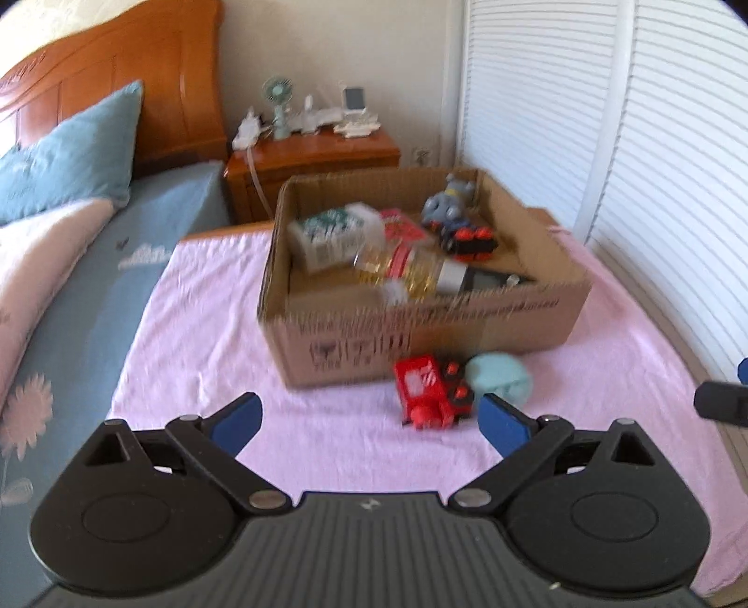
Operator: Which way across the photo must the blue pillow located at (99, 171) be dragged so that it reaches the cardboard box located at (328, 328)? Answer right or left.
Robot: right
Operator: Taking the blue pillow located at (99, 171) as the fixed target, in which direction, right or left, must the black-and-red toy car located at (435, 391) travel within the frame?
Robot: left
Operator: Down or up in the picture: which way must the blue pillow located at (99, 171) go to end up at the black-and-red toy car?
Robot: down
